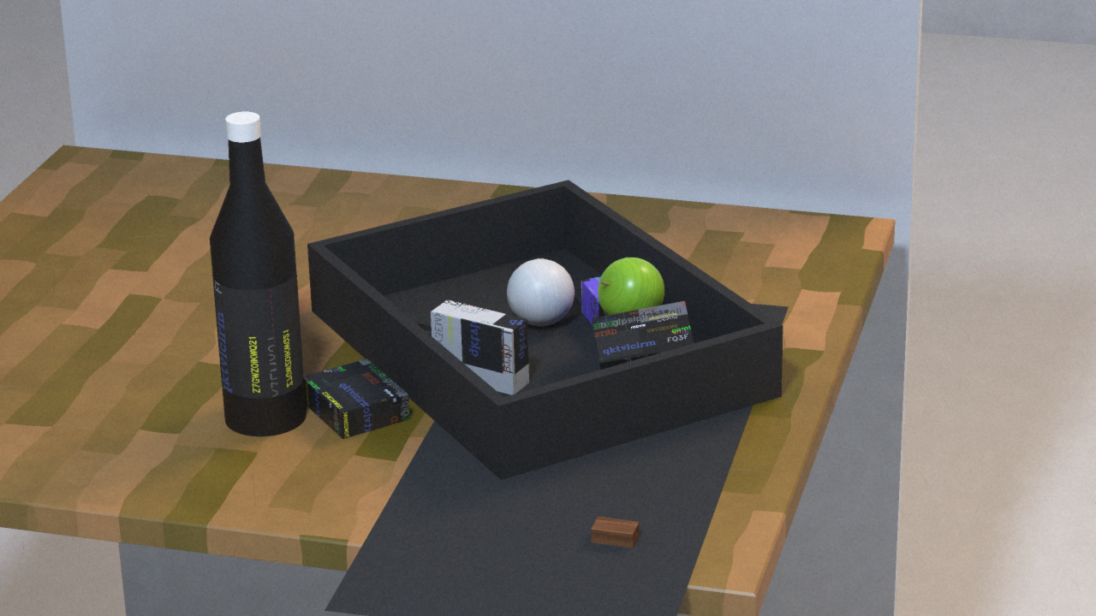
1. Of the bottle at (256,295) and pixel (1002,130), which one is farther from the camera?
pixel (1002,130)
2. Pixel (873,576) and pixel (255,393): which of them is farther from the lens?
pixel (873,576)
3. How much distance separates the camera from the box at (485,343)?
2.51 m
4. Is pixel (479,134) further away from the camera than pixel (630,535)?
yes
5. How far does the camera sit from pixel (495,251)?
2.76 m
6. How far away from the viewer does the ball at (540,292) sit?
2.60 m
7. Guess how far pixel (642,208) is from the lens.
2.90 m
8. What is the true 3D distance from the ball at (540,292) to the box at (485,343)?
0.12 m
